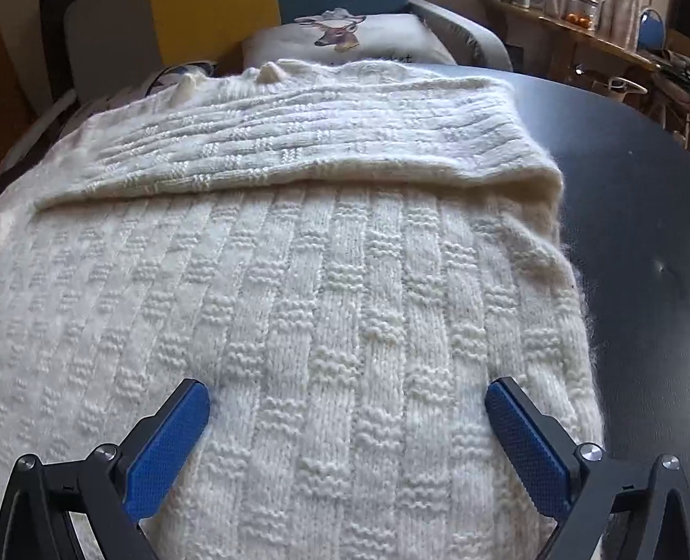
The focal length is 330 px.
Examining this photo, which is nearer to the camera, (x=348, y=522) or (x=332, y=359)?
(x=348, y=522)

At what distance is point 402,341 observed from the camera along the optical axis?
0.361ft

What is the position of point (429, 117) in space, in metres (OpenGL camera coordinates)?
(0.052, 0.102, -0.186)

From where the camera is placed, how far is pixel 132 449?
0.060 meters

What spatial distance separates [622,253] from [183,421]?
0.205 meters

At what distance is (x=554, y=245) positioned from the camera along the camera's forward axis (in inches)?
5.12

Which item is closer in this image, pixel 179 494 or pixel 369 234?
pixel 179 494

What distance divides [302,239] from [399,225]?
0.042 metres

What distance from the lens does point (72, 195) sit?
180 mm

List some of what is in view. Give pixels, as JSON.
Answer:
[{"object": "black table", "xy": [676, 277]}]

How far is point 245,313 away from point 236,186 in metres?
0.081

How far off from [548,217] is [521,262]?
0.122 ft

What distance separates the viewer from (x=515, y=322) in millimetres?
111

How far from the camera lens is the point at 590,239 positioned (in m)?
0.135

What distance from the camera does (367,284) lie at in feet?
0.406

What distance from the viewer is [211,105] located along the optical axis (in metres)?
0.246

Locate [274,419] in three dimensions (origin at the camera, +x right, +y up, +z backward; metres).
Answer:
(-0.022, -0.044, -0.096)

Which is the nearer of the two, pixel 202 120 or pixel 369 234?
pixel 369 234
